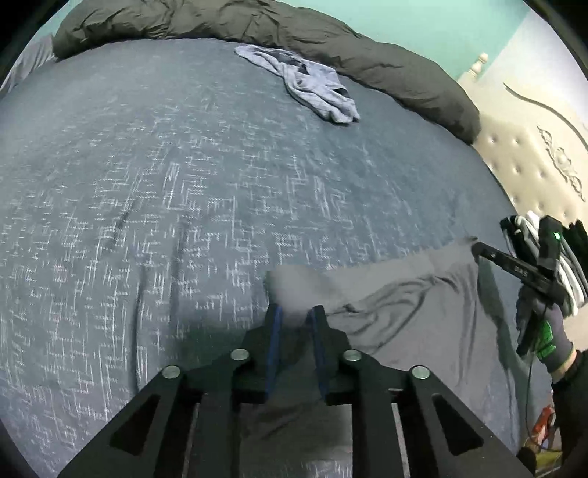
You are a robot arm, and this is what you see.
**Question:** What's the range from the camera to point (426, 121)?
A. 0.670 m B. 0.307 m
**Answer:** A.

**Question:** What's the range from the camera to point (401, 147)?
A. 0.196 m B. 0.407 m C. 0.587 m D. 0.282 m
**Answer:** B.

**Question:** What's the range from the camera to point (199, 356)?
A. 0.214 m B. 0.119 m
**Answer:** B.

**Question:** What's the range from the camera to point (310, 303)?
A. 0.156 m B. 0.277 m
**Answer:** A.

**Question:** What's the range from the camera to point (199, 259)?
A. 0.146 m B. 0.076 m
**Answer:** A.

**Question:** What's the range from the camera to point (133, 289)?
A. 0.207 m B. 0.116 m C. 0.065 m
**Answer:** B.

